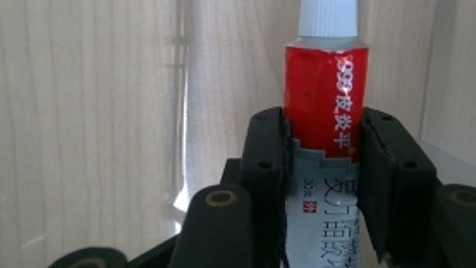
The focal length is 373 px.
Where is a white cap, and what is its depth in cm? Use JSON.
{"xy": [329, 4], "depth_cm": 9.1}
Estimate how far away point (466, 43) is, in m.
0.140
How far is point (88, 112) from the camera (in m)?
0.133
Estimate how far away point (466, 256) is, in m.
0.059
